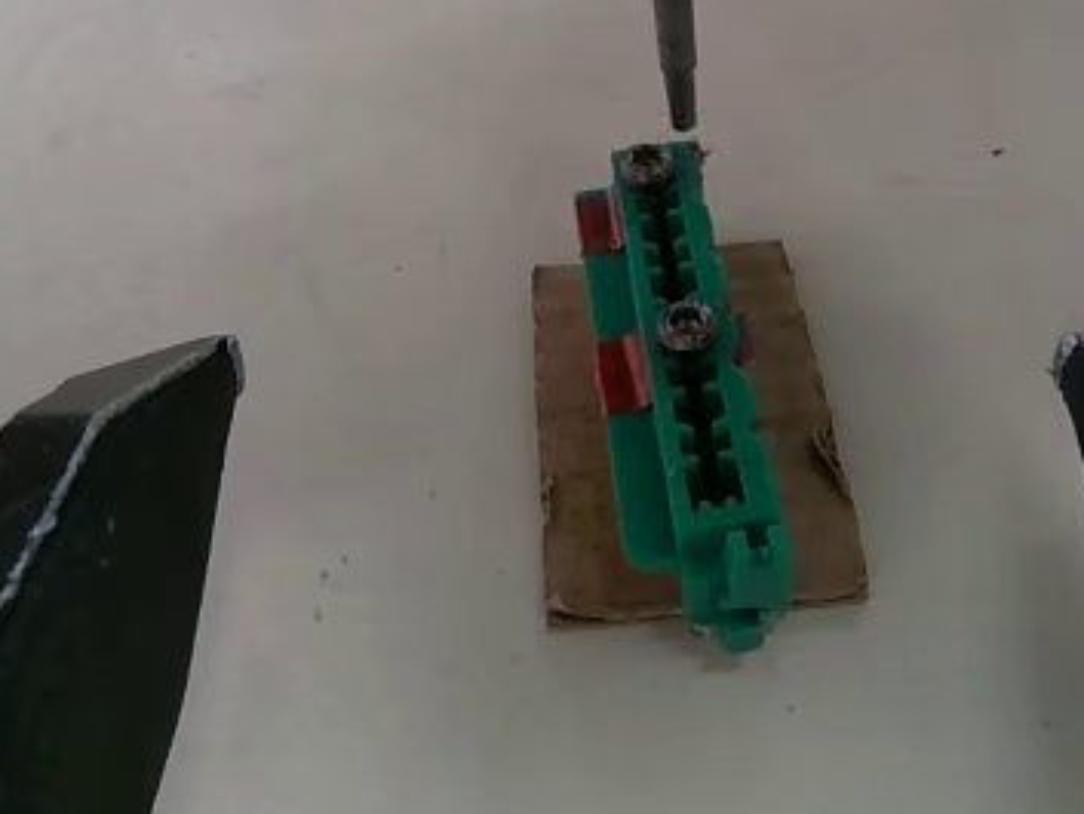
The object referred to as the green block is roughly 0.046 m long.
The real-world distance between the green block at <698, 505> and the brown card at <591, 582> is approximately 0.014 m.
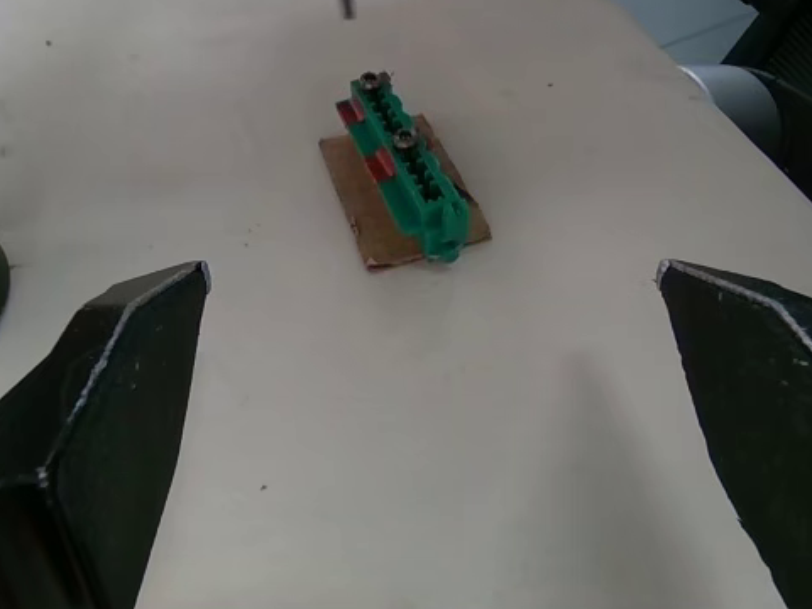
The real-world distance between the green block at <427, 208> and the brown card at <386, 247> is approximately 0.015 m.
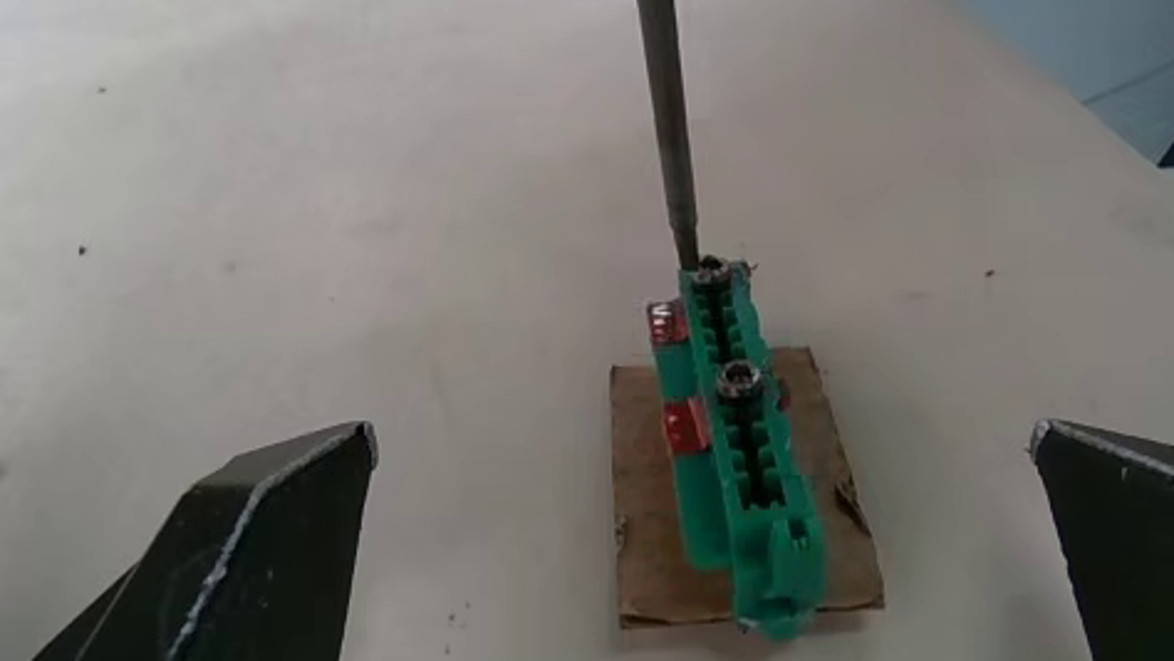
The real-world distance between the brown card at <662, 592> and the green block at <749, 518> is approximately 0.019 m.
